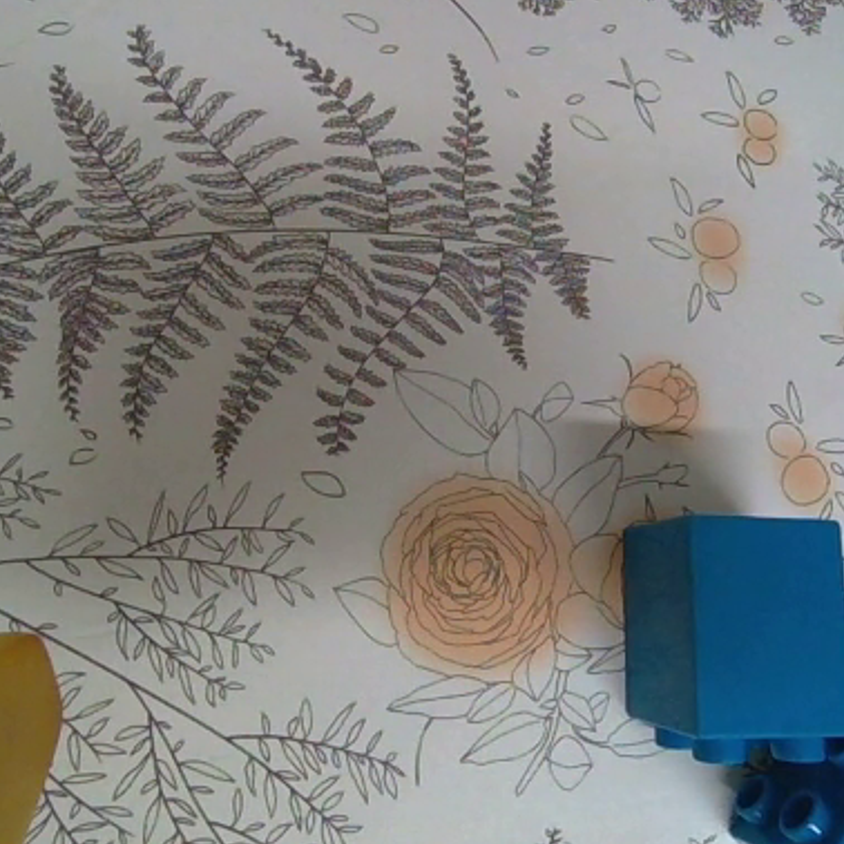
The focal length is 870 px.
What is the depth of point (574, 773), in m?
0.172
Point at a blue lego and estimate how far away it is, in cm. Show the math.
Position in the image: (735, 601)
Endpoints: (736, 517), (742, 763)
Span in pixels = sqrt((742 - 736)^2 + (763 - 517)^2) = 246 px
Real span: about 4.3 cm
Depth = focal length * real span / span in pixels = 870 * 4.3 / 246 = 15.2 cm
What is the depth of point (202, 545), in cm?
16.8
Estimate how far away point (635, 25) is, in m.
0.225
